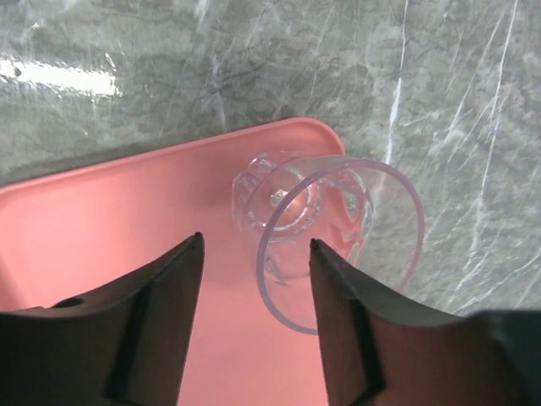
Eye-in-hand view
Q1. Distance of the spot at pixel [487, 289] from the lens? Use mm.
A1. 341 millimeters.

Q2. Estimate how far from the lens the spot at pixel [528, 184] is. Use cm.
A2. 31.2 centimeters.

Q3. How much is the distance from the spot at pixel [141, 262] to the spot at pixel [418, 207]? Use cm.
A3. 21.7 centimeters.

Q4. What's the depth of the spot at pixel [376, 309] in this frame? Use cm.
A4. 7.0 centimeters.

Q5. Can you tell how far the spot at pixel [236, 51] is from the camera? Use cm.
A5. 19.1 centimeters.

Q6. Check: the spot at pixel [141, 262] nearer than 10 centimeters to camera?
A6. No.

